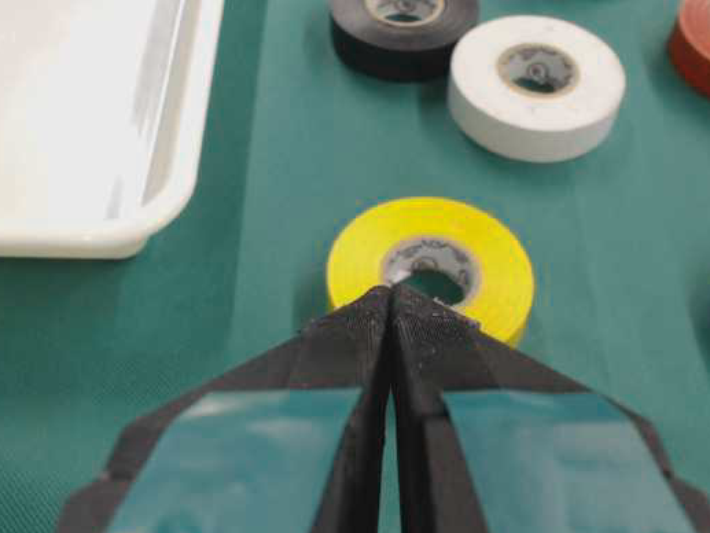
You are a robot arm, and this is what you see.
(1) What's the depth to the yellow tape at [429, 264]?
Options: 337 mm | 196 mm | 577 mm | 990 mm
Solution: 337 mm
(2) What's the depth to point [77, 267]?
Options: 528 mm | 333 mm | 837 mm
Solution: 333 mm
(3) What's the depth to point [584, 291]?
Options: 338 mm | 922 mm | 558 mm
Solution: 338 mm
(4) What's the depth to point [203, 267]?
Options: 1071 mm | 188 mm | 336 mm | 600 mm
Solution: 336 mm
